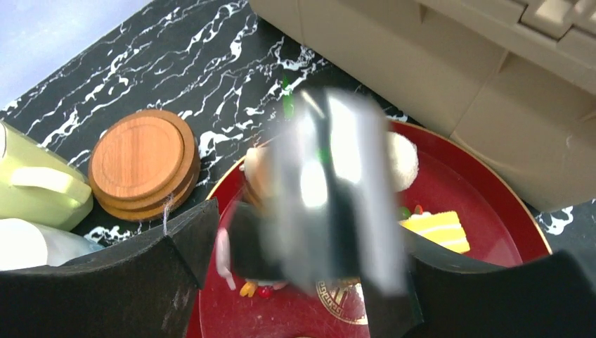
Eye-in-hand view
Along the image's vertical axis, the white mug at pixel x=36, y=246 is displaced from the red plate at pixel x=458, y=186 in this direction: down.
For horizontal centring in the image, the white mug at pixel x=36, y=246 has to move to the right.
Since the red plate at pixel x=458, y=186 won't move, the white mug at pixel x=36, y=246 must go to the right in the image to meet it.
To reach the red plate at pixel x=458, y=186, the pale yellow mug at pixel x=46, y=196 would have to move horizontally in the image, toward the right.
